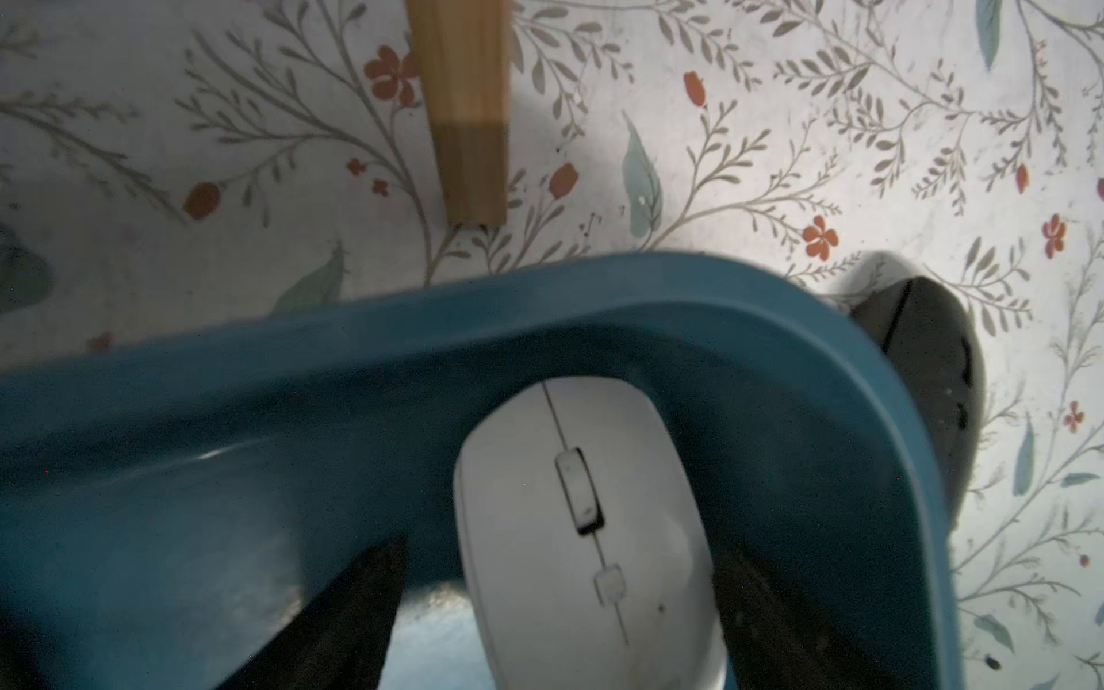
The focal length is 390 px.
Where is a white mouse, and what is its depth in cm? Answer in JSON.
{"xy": [584, 549], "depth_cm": 8.4}
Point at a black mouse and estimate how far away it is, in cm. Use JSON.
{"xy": [914, 317], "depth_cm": 12.0}
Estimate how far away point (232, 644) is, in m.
0.09
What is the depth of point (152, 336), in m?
0.09
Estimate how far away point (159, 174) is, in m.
0.08
